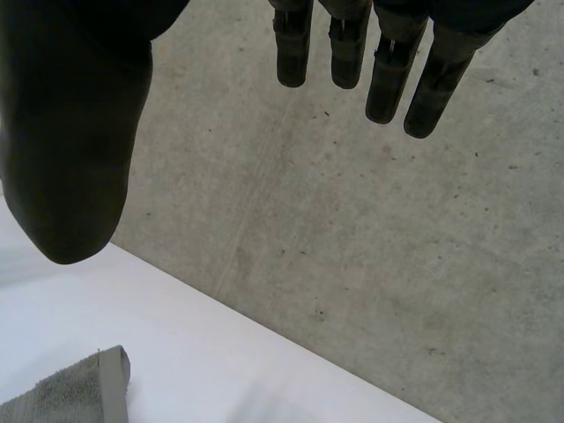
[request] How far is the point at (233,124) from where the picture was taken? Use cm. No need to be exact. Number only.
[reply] 69
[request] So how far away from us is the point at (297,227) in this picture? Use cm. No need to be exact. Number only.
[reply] 66
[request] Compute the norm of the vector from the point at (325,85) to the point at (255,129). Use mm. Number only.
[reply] 156
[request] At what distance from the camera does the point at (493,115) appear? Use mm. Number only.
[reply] 561
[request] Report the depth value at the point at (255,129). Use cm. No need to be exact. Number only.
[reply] 68
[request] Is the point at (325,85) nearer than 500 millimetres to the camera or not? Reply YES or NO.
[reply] NO
